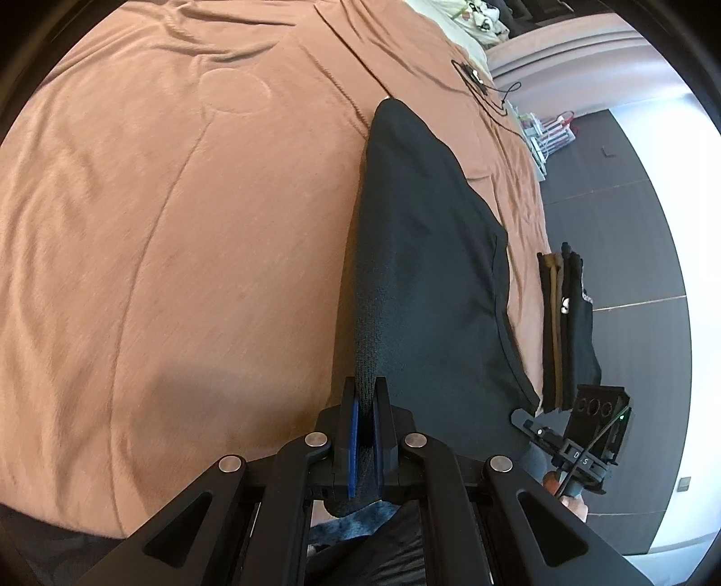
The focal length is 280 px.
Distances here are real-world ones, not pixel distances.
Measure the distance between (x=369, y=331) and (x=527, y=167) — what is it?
0.706 m

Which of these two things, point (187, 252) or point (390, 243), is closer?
point (187, 252)

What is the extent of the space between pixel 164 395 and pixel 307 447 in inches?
2.68

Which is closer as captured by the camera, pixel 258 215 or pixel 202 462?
pixel 202 462

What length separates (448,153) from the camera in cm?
27.0

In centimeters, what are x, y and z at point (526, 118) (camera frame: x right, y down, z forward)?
(92.2, -108.5, 107.5)

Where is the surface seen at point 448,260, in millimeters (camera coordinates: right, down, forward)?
(72, -43, 224)

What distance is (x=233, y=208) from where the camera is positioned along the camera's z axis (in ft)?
0.403

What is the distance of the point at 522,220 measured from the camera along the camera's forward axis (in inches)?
19.21

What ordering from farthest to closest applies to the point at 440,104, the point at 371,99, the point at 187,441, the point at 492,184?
the point at 492,184 > the point at 440,104 > the point at 371,99 > the point at 187,441

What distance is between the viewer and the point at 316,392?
144mm

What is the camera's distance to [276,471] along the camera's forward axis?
6.2 centimetres

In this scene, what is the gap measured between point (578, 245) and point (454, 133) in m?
1.352

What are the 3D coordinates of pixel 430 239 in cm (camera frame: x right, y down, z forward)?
(5.3, -5.6, 20.9)

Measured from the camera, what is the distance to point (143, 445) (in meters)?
0.076

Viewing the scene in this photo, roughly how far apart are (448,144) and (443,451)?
0.372 m

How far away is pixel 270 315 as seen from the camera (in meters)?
0.133

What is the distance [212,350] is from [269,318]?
0.109 feet

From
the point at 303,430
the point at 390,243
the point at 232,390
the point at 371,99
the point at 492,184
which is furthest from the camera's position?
the point at 492,184

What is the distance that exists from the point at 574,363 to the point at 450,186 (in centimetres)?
42.9

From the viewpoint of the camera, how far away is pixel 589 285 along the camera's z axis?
1.110 m

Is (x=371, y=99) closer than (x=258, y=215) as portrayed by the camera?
No

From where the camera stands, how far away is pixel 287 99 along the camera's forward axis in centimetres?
15.1
